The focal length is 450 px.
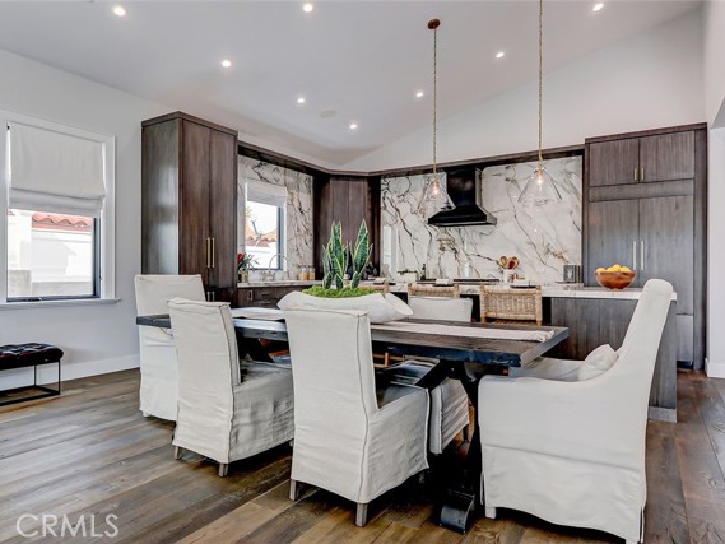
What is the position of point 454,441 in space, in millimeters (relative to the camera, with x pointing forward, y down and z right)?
(2783, 1044, 566)

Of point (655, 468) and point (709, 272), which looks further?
point (709, 272)

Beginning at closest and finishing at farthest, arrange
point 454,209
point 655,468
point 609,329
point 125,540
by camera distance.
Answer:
1. point 125,540
2. point 655,468
3. point 609,329
4. point 454,209

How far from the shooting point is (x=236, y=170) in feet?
16.4

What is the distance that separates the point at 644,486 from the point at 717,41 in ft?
13.8

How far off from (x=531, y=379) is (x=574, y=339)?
6.22 ft

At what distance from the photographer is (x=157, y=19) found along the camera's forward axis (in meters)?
3.70

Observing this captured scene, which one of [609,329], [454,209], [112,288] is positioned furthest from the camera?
[454,209]

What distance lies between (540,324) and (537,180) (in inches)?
43.6

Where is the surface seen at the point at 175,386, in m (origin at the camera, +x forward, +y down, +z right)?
(3.00, 0.76, -1.24)

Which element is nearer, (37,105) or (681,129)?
(37,105)

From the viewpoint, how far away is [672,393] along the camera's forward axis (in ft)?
10.3

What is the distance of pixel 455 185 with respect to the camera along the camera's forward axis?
6.27 metres

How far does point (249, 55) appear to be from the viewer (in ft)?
14.3

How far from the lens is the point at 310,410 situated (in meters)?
2.00

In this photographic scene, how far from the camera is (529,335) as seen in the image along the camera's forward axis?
209 centimetres

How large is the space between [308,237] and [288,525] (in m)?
5.25

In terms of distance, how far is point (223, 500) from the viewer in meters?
2.03

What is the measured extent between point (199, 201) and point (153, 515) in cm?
330

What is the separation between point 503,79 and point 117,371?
5.71 m

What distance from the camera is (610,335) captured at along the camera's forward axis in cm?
339

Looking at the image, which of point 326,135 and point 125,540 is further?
point 326,135

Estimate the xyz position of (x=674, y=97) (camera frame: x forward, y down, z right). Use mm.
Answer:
(5206, -2016, 3603)
